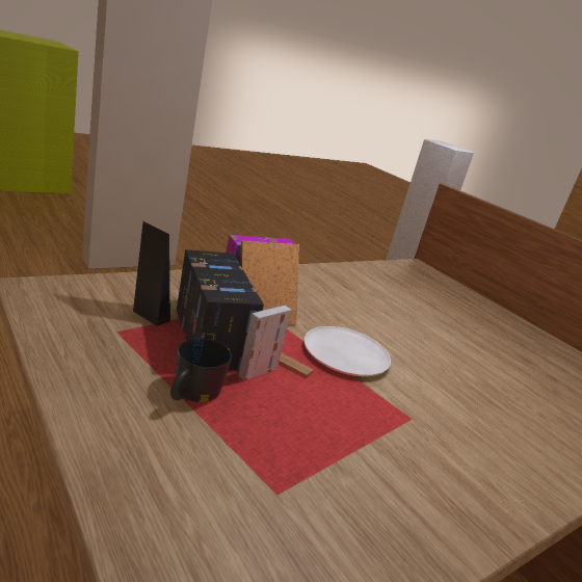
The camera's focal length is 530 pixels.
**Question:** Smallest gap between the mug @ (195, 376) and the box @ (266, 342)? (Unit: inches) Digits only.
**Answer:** 1.4

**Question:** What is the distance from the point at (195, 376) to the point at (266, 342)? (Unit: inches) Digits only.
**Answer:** 5.2

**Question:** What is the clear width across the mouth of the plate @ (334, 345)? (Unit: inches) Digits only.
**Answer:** 6.1

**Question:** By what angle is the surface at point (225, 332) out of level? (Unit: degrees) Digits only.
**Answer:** 90

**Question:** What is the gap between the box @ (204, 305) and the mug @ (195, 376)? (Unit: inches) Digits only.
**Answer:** 0.3

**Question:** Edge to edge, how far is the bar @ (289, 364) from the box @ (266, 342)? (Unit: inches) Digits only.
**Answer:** 0.5

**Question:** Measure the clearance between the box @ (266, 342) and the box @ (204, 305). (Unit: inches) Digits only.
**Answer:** 0.2

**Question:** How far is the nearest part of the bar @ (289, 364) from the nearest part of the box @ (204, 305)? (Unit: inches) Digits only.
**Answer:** 1.4

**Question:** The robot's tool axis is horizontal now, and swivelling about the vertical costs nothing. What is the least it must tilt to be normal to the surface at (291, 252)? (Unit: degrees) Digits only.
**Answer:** 25

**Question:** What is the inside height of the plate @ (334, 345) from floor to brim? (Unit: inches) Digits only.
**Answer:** 0.4

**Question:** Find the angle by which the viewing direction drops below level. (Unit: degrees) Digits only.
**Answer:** 24

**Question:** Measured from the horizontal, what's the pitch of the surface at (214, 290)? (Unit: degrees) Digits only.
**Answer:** 0

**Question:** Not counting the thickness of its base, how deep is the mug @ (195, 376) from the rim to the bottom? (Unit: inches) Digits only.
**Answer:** 2.2

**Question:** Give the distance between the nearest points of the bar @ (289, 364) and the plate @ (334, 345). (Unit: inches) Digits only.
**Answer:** 0.9

